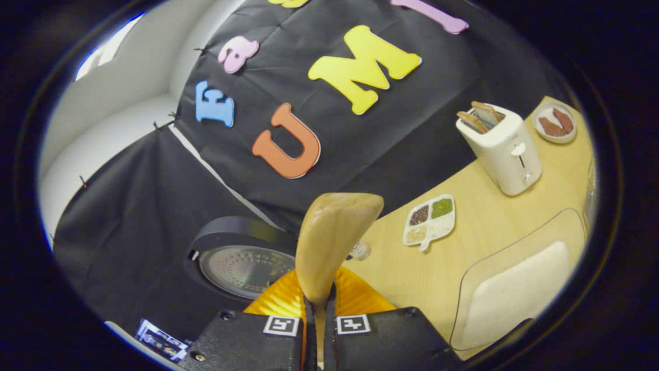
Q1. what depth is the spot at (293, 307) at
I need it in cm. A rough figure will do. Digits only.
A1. 8

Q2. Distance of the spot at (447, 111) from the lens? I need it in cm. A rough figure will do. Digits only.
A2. 49

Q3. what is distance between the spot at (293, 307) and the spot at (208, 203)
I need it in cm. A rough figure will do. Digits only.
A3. 90

